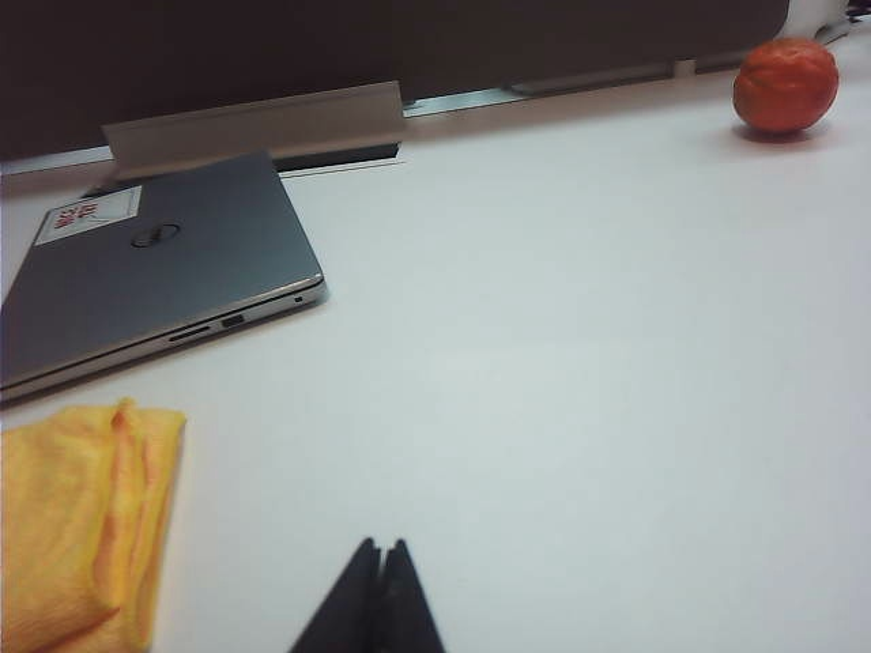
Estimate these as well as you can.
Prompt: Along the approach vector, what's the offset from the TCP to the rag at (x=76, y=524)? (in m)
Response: 0.117

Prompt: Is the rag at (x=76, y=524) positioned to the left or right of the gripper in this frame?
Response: left

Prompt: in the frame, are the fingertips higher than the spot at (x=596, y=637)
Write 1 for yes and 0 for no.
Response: 1

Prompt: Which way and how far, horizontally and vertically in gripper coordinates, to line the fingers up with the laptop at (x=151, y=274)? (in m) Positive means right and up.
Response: (-0.216, -0.128)

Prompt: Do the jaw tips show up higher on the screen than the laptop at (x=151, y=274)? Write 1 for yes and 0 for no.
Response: 0

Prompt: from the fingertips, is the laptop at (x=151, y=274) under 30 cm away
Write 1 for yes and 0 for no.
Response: 0

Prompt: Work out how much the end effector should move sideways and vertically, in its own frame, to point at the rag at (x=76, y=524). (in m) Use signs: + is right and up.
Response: (-0.150, -0.130)

